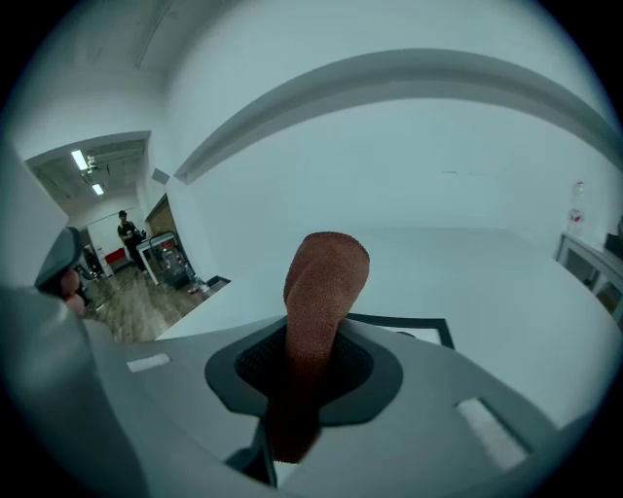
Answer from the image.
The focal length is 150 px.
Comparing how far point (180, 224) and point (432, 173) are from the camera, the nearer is point (432, 173).
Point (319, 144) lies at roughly sixty-three centimetres from the camera.
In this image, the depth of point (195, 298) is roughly one hundred forty centimetres.
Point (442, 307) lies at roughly twenty-one centimetres from the camera.
